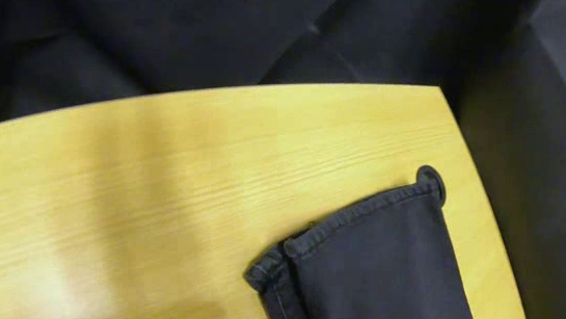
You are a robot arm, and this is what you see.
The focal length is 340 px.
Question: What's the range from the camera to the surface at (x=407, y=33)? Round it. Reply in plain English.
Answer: It's 20 inches away.

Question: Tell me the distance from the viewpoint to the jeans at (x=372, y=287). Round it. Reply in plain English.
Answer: Estimated at 10 inches.

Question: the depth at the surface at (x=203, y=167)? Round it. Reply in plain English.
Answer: 9 inches.

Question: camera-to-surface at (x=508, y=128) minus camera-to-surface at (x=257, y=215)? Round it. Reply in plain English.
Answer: That's about 5 inches.

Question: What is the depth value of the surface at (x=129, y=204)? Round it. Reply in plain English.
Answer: It's about 8 inches away.

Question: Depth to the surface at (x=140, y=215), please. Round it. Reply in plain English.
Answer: Somewhere near 8 inches.

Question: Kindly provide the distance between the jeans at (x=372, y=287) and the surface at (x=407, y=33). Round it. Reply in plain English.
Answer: It's about 18 inches.

